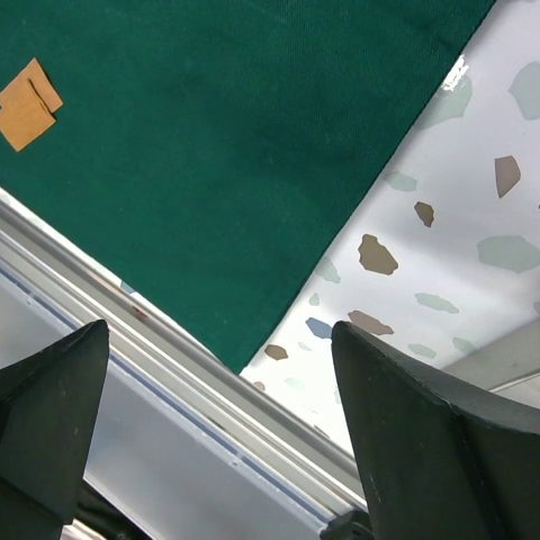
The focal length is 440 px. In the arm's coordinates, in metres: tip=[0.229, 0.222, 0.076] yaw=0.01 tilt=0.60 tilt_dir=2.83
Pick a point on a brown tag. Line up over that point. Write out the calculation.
Brown tag: pixel (24, 118)
Where the gripper would land: (303, 237)
Error right in the picture: about -0.181 m
Error up in the picture: about 0.016 m
Picture right, in the arm's axes = (cos(yaw), sin(yaw)) = (cos(0.01), sin(0.01)) = (1.000, 0.010)
Picture up, in the arm's axes = (-sin(yaw), cos(yaw)) = (-0.010, 1.000)
Move = error right * picture right + error up * picture up = -0.181 * (1.000, 0.010) + 0.016 * (-0.010, 1.000) = (-0.181, 0.014) m
Target = tip + move = (0.229, 0.222) + (-0.181, 0.014) = (0.048, 0.236) m
Length of the move = sqrt((-0.181)^2 + 0.014^2) = 0.182 m
Lined up to begin with (within 0.02 m)? 0.182 >= 0.02, so no
